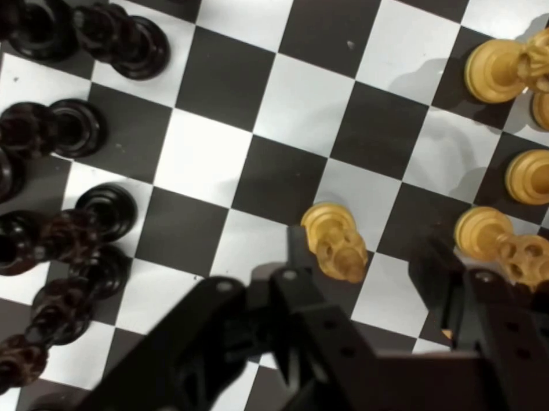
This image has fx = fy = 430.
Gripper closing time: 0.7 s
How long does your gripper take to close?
0.7 s
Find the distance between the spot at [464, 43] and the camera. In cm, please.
20.0cm
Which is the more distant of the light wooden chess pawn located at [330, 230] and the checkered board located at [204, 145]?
the checkered board
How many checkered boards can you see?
There is one checkered board.
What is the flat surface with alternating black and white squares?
It is a chessboard.
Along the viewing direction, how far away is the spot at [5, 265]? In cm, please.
20.3cm
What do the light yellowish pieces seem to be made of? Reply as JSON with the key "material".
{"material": "wood"}
